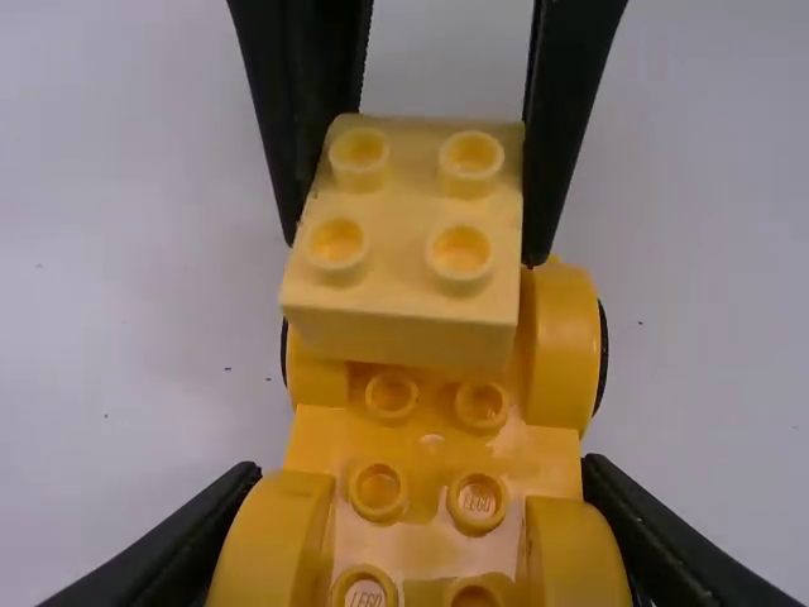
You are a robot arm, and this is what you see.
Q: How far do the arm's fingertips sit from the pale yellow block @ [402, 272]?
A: 4.8 centimetres
